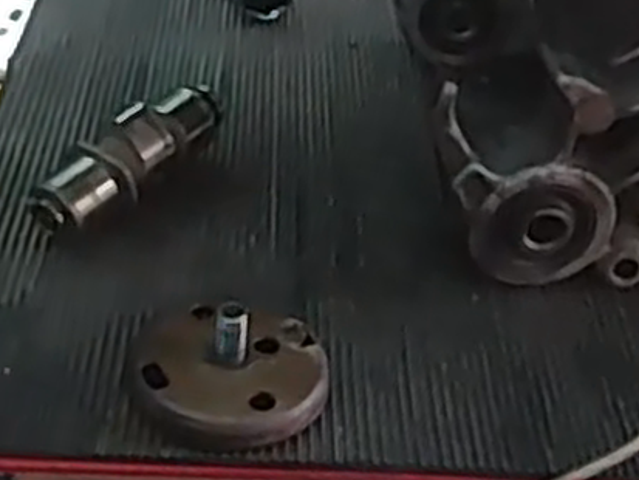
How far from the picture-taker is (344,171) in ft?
1.222

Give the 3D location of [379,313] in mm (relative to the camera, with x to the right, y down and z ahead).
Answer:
(17, 21, 311)

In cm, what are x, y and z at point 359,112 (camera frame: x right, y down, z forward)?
(1.5, -4.6, 40.4)

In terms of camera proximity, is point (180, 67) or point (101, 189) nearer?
point (101, 189)

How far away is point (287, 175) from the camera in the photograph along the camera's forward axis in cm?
36.6

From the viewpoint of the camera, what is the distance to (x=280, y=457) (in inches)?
10.58

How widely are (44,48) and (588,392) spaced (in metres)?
0.237

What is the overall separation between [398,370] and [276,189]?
90mm

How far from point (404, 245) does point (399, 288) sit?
2.2 centimetres

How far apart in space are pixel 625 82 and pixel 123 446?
16.7cm

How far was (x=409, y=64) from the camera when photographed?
0.425 metres

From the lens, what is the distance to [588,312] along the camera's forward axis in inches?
12.71

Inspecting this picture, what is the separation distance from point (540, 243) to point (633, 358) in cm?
4.2

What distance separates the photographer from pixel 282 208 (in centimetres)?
35.1

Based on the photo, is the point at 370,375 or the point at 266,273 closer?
the point at 370,375

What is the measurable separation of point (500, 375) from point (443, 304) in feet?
0.101

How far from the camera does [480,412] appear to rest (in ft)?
0.938

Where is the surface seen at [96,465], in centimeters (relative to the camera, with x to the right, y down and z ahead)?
(-5.3, 5.4, 26.4)

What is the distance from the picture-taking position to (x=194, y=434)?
267 mm

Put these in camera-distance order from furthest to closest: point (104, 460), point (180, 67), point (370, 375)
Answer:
1. point (180, 67)
2. point (370, 375)
3. point (104, 460)

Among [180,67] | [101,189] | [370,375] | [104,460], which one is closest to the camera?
[104,460]

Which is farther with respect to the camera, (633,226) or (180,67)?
(180,67)

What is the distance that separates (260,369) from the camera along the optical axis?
11.03 inches
